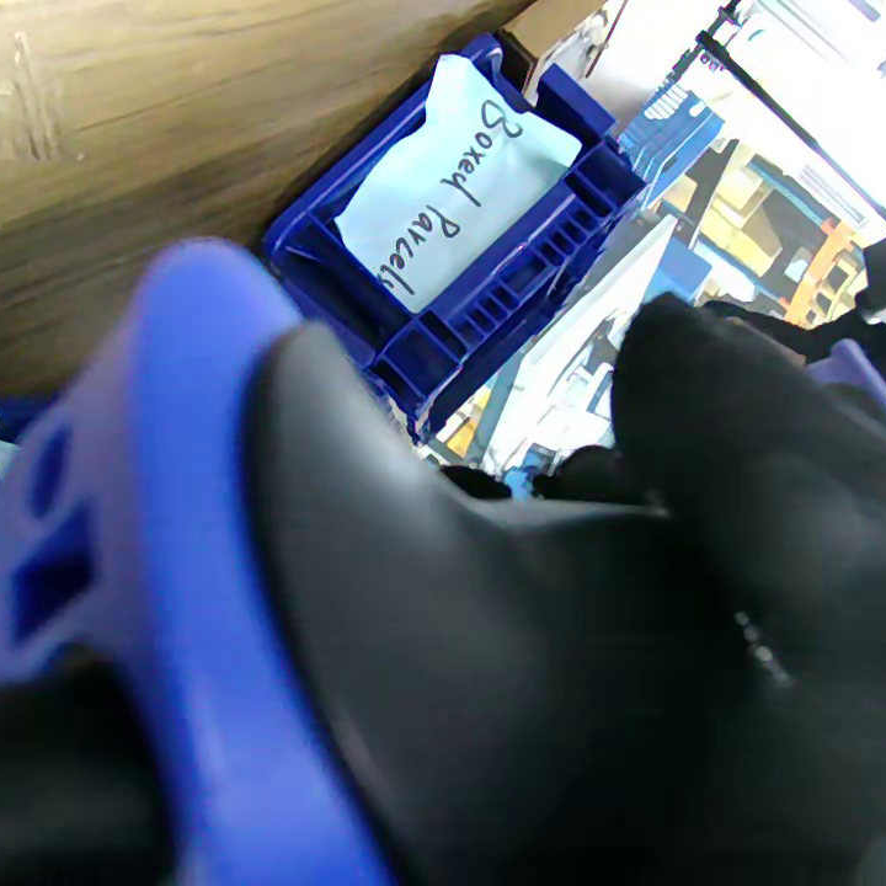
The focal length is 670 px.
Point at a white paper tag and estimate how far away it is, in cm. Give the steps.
Position in the image: (452, 186)
Endpoints: (380, 282), (509, 106)
Span in pixels = √((509 − 380)² + (282 − 106)²) = 218 px
Actual span ≈ 12.8 cm
Distance = focal length × actual span / span in pixels = 670 × 12.8 / 218 = 39.3 cm
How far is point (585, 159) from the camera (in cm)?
39.1
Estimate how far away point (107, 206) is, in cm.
28.8
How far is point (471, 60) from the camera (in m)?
0.394
